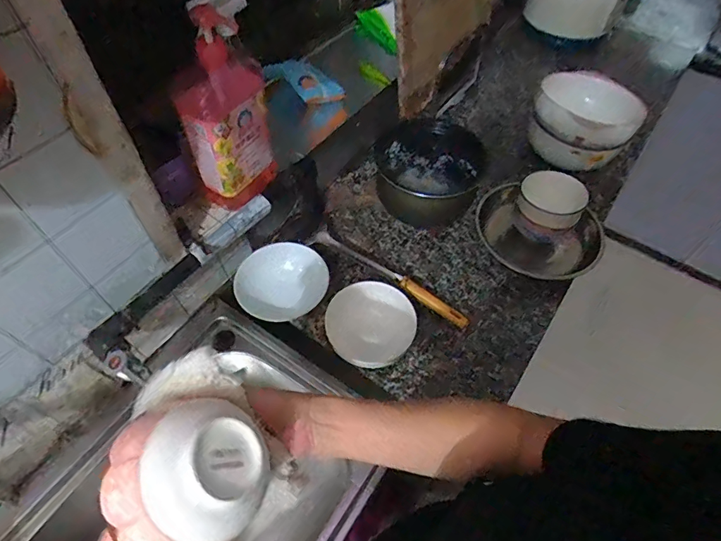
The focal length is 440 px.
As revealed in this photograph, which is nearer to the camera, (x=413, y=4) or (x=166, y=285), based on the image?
(x=166, y=285)

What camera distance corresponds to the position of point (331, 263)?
785 mm

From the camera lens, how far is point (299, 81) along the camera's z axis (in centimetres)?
78.8

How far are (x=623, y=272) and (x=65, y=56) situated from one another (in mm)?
922

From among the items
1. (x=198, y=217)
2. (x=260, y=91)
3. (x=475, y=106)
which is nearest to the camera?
(x=260, y=91)

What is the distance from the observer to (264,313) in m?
0.710

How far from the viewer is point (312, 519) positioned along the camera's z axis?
0.726m

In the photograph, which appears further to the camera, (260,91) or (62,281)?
(260,91)

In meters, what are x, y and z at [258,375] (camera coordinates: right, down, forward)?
(-0.164, 0.169, 0.709)

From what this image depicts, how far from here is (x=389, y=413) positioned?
1.330 ft

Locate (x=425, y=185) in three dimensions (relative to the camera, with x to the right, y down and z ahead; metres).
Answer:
(0.126, -0.164, 0.847)

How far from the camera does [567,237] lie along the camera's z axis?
0.795 meters

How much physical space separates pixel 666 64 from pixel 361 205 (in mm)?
1241

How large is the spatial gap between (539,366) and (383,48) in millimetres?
801

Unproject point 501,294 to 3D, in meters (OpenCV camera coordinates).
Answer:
(0.245, 0.041, 0.760)

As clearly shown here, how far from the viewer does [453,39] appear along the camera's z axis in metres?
0.880

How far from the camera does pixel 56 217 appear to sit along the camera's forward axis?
45.3 cm

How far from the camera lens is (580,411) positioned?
3.400ft

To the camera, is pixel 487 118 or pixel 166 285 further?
pixel 487 118

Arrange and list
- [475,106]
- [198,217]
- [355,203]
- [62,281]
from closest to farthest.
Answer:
1. [62,281]
2. [198,217]
3. [355,203]
4. [475,106]

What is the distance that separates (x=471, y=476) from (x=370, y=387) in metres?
0.299

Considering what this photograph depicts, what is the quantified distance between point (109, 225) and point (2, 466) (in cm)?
33.8

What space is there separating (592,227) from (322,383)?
564 millimetres
